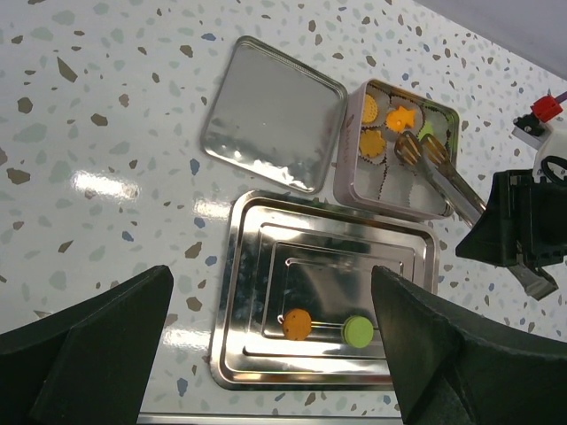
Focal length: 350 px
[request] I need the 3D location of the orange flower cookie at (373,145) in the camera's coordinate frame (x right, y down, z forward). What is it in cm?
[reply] 12.6, -10.4, 51.7
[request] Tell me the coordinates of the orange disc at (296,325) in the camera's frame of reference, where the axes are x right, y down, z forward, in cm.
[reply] 1.0, 14.9, 46.8
